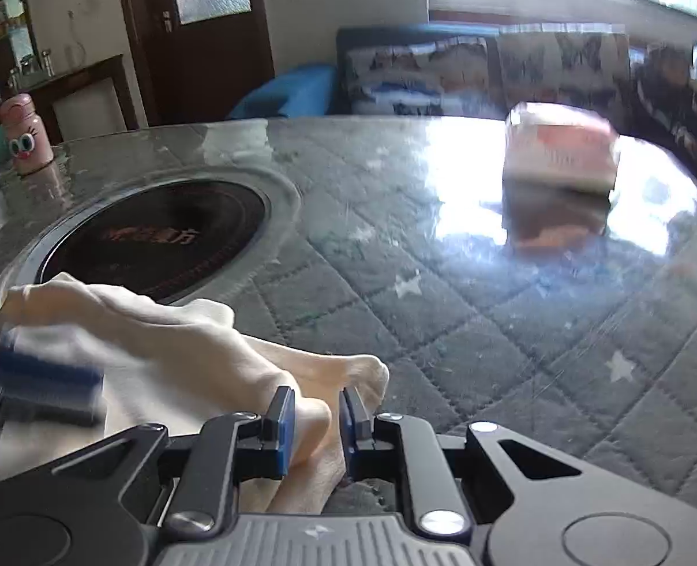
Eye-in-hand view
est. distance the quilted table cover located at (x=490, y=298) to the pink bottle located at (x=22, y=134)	0.79 m.
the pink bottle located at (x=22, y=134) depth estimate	0.57 m.
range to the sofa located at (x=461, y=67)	1.57 m.
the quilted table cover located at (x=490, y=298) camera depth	0.26 m.
